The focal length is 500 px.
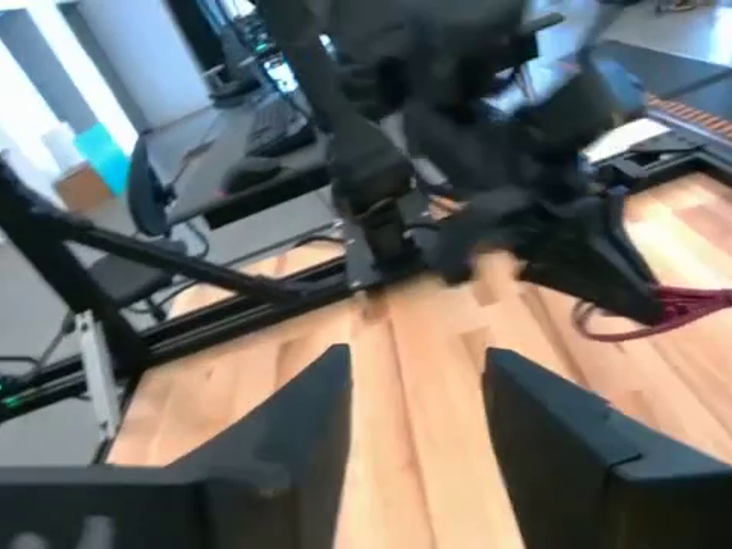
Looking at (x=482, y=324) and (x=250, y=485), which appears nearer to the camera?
(x=250, y=485)

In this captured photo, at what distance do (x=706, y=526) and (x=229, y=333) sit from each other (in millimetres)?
619

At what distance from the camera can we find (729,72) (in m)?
2.778

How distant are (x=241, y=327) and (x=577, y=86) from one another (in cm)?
47.9

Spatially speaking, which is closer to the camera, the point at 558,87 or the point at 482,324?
the point at 558,87

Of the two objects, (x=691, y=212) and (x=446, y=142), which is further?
(x=691, y=212)

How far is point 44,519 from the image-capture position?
36mm

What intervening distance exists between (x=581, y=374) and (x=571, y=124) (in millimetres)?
214

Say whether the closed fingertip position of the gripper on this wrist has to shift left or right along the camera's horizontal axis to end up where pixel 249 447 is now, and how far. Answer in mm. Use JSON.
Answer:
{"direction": "left", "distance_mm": 28}

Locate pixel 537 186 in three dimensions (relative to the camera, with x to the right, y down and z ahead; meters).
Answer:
(0.103, -0.052, 0.292)

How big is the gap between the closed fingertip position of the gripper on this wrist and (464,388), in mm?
339

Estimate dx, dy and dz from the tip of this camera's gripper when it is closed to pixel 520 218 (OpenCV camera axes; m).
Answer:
(0.072, -0.050, 0.160)

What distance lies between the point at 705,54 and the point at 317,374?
3967 mm

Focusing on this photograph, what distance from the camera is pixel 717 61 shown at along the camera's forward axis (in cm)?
293.6

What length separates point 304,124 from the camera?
0.986m

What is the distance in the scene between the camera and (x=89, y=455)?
0.545 m

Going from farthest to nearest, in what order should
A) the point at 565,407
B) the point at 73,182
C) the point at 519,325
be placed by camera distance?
1. the point at 73,182
2. the point at 519,325
3. the point at 565,407

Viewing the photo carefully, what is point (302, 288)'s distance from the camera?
0.626 m

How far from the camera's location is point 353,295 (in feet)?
1.994

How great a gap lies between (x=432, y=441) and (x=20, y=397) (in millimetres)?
587

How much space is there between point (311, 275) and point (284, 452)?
593 mm

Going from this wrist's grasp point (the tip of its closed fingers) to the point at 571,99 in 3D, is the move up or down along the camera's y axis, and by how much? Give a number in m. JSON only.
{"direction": "up", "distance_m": 0.117}

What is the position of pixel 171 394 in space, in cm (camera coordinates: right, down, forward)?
(-22.8, 14.1, 58.1)

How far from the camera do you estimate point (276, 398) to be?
0.253 feet

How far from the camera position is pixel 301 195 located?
0.905 metres

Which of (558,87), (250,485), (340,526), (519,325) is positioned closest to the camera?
(250,485)

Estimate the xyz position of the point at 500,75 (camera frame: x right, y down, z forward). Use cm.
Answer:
(8.0, -11.7, 28.8)
